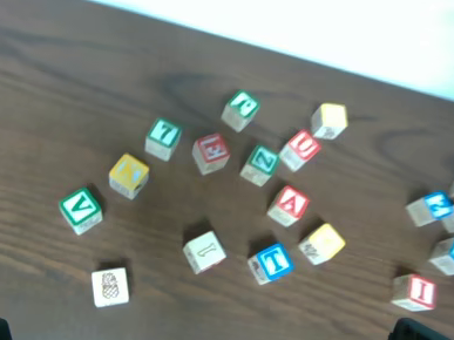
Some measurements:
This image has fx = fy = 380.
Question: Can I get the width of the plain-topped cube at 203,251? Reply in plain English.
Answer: A gripper closing on the plain-topped cube at 203,251 needs an opening of about 0.035 meters.

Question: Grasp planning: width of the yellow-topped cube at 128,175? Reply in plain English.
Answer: The estimated width of the yellow-topped cube at 128,175 is 0.035 meters.

